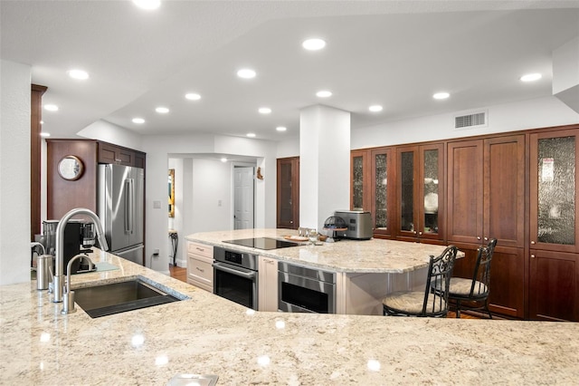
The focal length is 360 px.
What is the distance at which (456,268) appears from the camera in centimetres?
412

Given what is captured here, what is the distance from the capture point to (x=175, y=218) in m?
7.18

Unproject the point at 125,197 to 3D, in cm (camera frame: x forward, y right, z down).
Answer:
(499, -231, 6)

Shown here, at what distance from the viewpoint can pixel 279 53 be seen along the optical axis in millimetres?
2410

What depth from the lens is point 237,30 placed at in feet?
5.56

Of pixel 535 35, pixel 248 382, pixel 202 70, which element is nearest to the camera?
pixel 248 382

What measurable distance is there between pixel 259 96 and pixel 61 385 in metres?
3.00

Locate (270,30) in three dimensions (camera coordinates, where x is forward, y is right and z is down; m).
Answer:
(2.04, -0.11, -0.93)

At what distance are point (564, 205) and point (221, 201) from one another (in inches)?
225

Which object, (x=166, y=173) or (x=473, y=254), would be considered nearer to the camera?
(x=473, y=254)

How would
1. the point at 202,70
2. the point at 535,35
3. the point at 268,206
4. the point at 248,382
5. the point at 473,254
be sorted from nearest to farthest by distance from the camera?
the point at 248,382, the point at 535,35, the point at 202,70, the point at 473,254, the point at 268,206

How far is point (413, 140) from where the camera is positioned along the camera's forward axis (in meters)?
4.55

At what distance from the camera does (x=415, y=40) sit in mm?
2201

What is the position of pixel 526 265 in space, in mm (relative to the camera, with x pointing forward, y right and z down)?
(3629, 2427, 735)

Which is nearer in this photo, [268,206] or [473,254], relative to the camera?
[473,254]

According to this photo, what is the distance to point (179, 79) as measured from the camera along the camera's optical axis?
117 inches

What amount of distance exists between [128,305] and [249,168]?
5.86 meters

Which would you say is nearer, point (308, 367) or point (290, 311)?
point (308, 367)

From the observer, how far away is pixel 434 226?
14.3 ft

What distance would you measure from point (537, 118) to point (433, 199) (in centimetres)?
136

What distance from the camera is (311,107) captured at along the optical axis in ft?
12.7

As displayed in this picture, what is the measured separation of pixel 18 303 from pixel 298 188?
15.5ft

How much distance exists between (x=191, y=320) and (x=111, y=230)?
153 inches
